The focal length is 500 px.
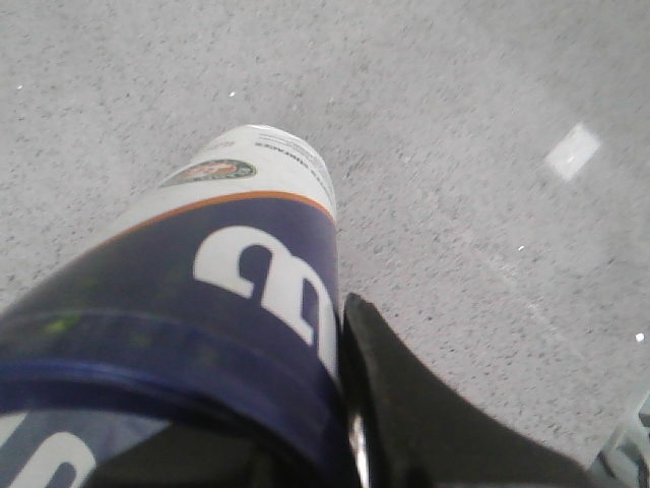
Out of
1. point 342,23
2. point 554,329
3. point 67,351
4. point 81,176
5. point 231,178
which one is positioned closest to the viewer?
point 67,351

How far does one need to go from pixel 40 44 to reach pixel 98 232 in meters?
0.137

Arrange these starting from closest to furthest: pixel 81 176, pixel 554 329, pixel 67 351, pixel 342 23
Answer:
pixel 67 351
pixel 81 176
pixel 554 329
pixel 342 23

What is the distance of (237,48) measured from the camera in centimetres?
36.3

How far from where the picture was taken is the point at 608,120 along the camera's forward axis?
41.0 centimetres

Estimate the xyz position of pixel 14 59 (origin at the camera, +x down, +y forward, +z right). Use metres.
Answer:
(-0.106, 0.329, -0.204)

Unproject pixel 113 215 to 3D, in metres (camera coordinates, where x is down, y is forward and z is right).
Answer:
(-0.004, 0.314, -0.133)

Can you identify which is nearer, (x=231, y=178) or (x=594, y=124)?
(x=231, y=178)

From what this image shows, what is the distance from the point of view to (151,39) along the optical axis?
1.155 ft

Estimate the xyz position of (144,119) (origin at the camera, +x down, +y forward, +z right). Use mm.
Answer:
(-68, 335, -121)

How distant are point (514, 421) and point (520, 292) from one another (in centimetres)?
8.6

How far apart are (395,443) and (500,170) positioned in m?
0.344

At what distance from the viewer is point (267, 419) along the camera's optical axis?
0.071 m

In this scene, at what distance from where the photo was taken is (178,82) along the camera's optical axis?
13.66 inches

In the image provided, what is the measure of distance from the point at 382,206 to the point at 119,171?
0.177 m

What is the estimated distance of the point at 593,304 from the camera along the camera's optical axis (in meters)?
0.362

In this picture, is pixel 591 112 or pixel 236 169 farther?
pixel 591 112

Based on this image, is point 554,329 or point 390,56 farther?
point 390,56

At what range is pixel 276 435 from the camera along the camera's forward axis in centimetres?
7.0

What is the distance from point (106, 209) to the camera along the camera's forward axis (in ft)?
1.030

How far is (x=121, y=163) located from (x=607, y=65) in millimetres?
396

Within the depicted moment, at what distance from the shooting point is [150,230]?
10.0 centimetres
